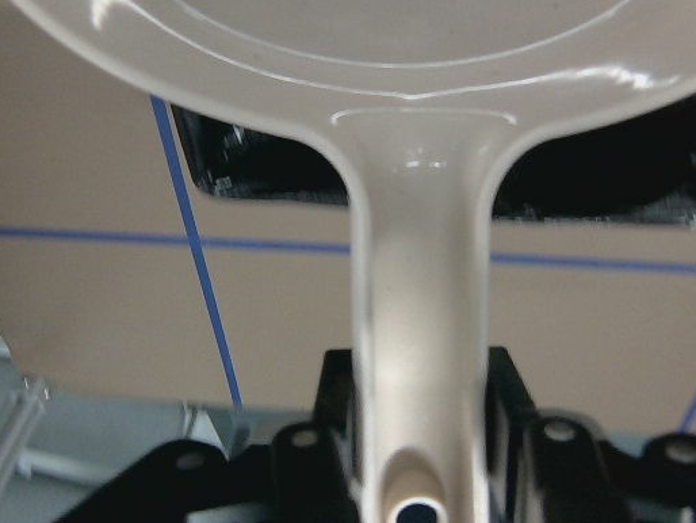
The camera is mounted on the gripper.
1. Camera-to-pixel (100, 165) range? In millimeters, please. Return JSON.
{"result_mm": 474}
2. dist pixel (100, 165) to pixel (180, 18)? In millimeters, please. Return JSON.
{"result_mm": 332}
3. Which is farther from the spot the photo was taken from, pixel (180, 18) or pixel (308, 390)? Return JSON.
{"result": "pixel (308, 390)"}
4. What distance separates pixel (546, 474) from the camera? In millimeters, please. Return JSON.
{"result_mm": 93}
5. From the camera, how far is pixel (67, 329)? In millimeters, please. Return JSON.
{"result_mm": 599}
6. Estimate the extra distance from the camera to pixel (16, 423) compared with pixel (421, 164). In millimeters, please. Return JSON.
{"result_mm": 588}
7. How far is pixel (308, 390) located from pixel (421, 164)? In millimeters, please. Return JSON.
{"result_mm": 497}
